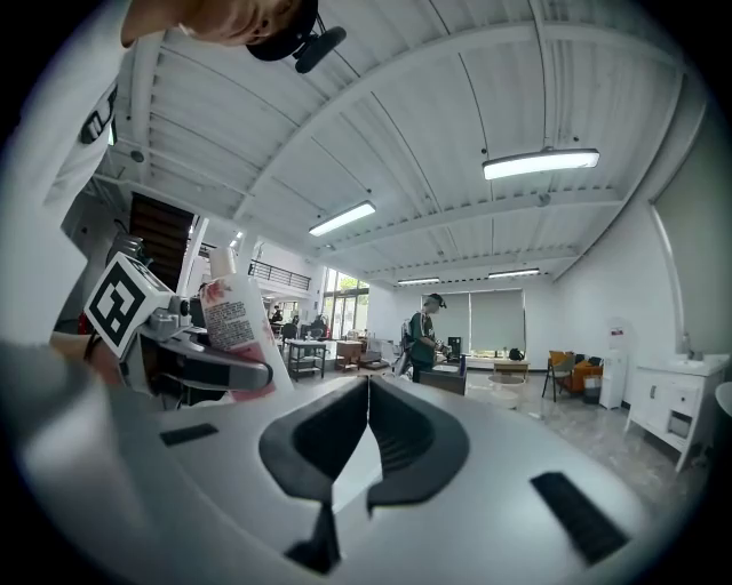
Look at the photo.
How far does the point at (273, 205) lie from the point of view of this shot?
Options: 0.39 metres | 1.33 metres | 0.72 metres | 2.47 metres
2.47 metres

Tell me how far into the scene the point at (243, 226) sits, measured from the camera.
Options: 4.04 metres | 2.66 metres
2.66 metres

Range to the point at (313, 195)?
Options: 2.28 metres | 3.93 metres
2.28 metres

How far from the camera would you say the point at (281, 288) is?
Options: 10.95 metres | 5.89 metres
5.89 metres

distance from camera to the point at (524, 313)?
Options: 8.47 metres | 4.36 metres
4.36 metres

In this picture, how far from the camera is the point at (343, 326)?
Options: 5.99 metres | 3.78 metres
5.99 metres

